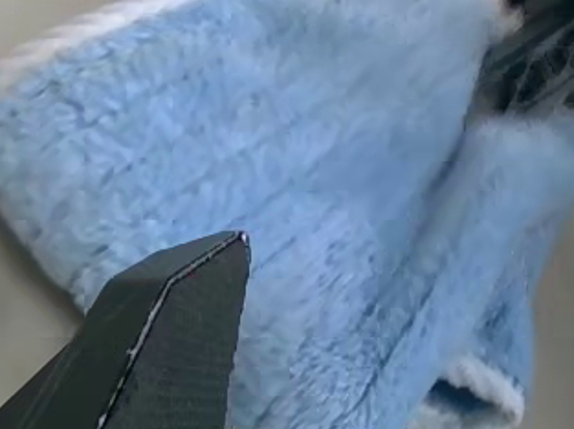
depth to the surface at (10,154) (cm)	16.0
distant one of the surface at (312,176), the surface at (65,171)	surface at (312,176)
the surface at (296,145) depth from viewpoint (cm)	18.6
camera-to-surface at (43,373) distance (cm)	7.2
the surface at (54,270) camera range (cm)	16.0
